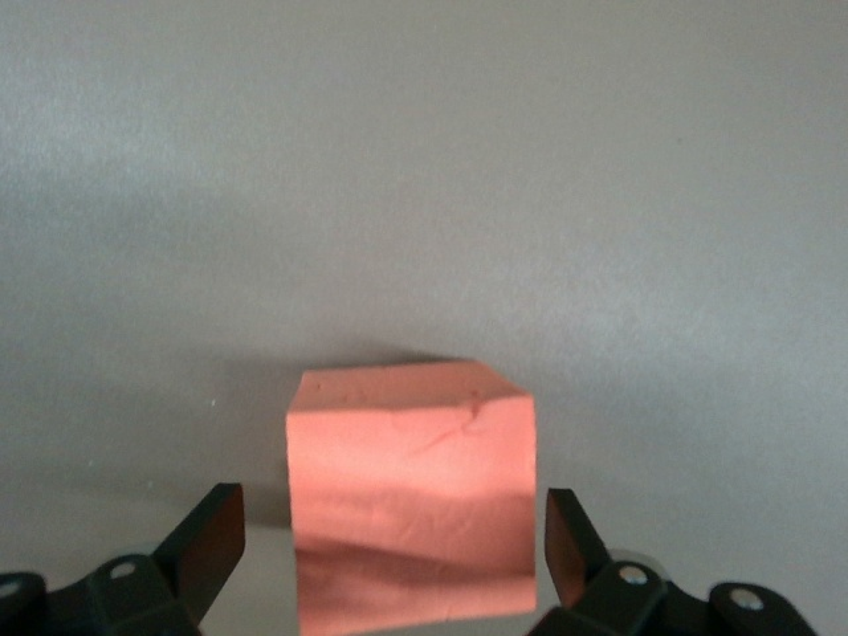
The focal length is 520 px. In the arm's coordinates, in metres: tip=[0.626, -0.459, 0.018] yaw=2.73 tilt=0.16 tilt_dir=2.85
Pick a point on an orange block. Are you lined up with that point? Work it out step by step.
Orange block: at (414, 497)
Where the gripper would land: (395, 517)
Offset right in the image ≈ 0.002 m
Offset up in the image ≈ 0.021 m
Image right, in the arm's axes = (cos(yaw), sin(yaw)) = (cos(2.73), sin(2.73)) = (-0.916, 0.400)
Image up, in the arm's axes = (-sin(yaw), cos(yaw)) = (-0.400, -0.916)
Move = offset right × image right + offset up × image up = 0.002 × (-0.916, 0.400) + 0.021 × (-0.400, -0.916) = (-0.010, -0.018) m
New position = tip + move = (0.626, -0.459) + (-0.010, -0.018) = (0.616, -0.477) m
Length of the move = √((-0.010)² + (-0.018)²) = 0.021 m
Lined up (within 0.02 m)? 0.021 ≥ 0.02, so no
